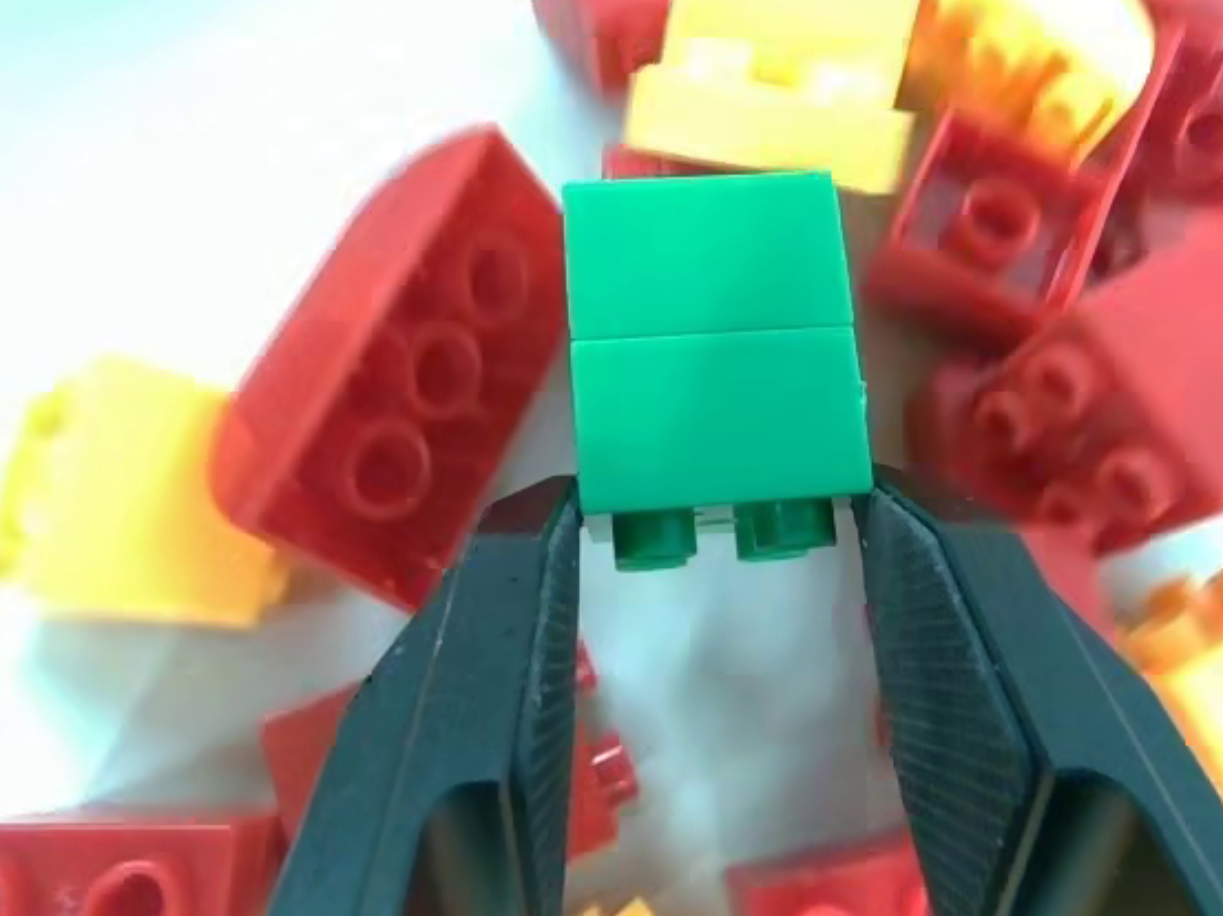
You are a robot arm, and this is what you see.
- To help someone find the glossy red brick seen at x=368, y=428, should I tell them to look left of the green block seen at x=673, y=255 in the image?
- yes
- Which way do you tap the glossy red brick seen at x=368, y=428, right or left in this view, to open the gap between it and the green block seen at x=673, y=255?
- left
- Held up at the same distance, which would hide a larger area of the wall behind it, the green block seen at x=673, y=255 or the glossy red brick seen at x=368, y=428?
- the glossy red brick
